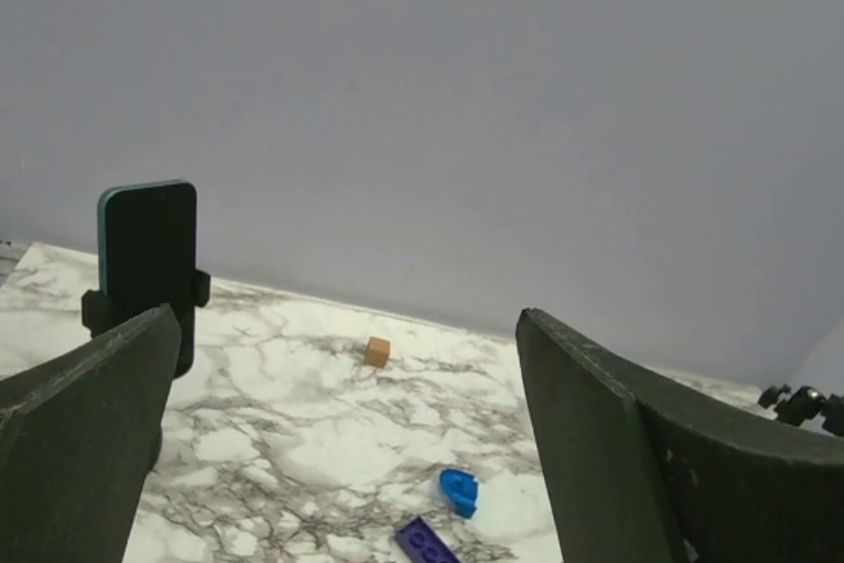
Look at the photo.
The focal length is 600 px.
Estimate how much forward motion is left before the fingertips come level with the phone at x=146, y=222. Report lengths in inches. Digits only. 7.0
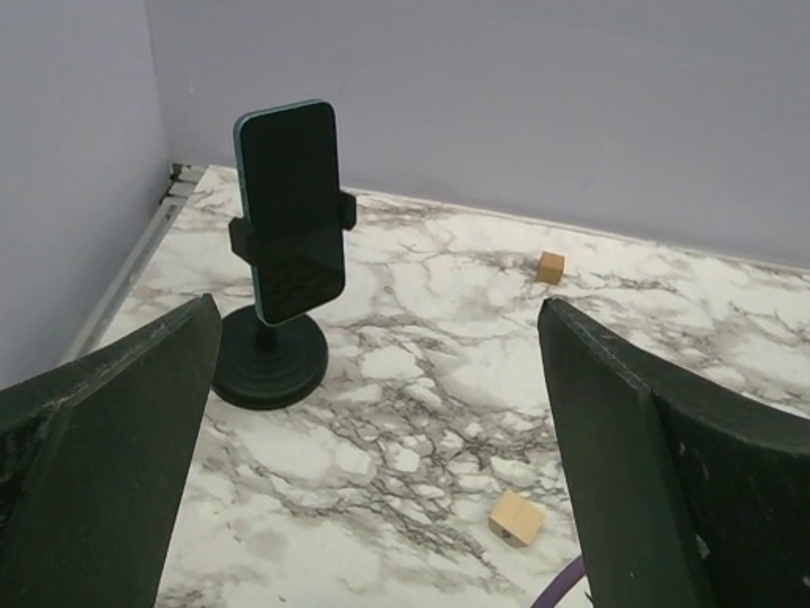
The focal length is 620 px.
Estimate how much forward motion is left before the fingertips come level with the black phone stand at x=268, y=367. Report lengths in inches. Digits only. 7.0
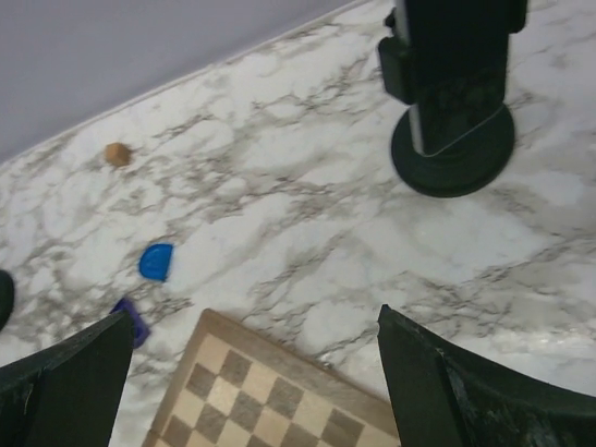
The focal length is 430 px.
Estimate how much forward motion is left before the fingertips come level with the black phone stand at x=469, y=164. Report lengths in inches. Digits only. 9.4
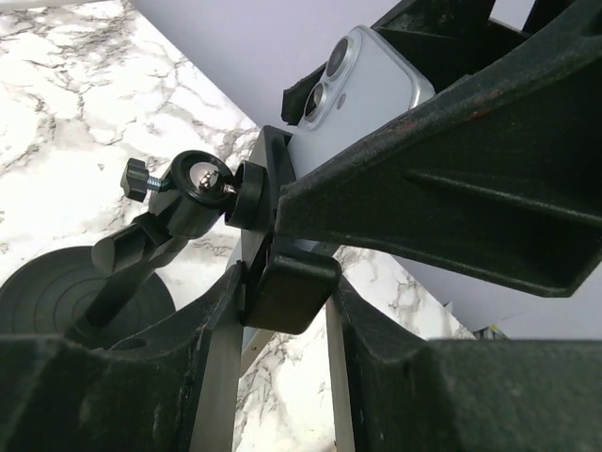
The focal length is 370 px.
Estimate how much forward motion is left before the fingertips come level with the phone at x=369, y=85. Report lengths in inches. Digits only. 1.0
